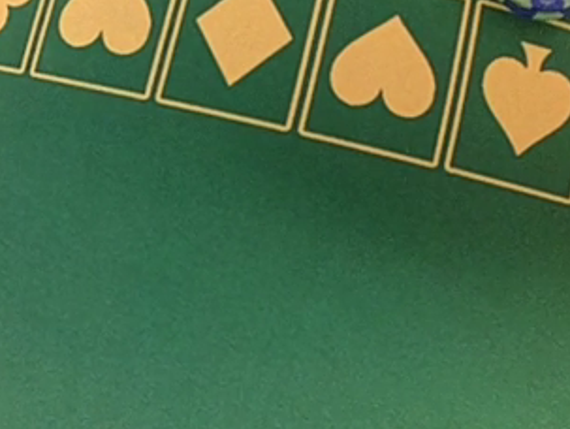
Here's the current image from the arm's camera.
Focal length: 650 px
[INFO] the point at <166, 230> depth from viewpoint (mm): 196
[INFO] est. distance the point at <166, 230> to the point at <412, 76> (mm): 88
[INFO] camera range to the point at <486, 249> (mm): 189
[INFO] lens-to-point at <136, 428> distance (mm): 196
